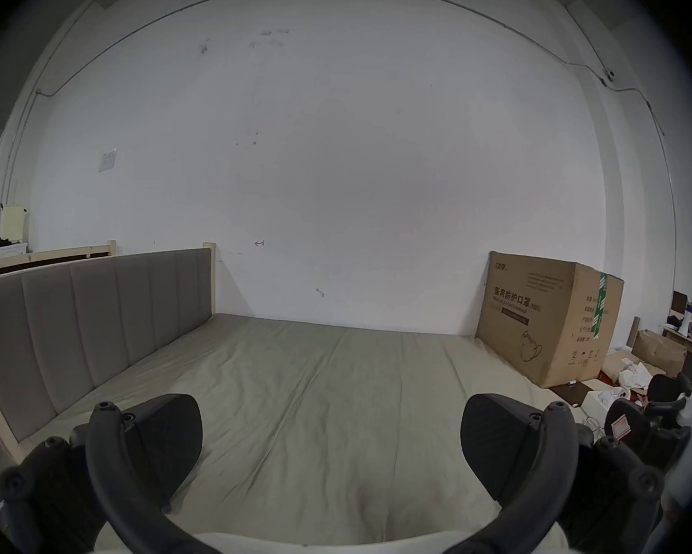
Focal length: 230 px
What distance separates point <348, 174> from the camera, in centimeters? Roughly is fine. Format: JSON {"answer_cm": 110}
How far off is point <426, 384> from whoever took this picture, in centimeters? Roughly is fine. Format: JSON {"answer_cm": 69}
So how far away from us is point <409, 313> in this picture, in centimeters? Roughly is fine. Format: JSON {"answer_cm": 120}
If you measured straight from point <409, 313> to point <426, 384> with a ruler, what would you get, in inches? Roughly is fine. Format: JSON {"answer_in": 21}
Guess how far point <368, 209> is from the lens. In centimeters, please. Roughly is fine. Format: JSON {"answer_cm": 112}
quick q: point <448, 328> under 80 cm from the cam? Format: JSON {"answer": false}
